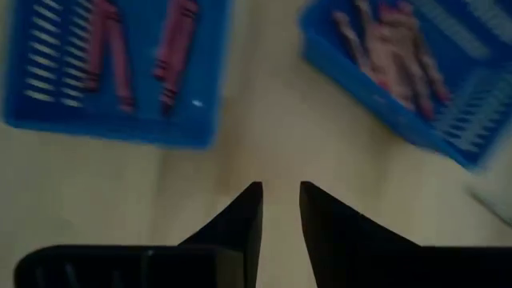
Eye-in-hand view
Does the part of the blue basket at pixel (466, 25) lie within pixel columns width / 2 to width? Return JSON.
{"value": "yes"}
If a crop mistakenly cut the part of the blue basket at pixel (466, 25) out of the photo, which half was kept, right or left? Return JSON.
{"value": "left"}
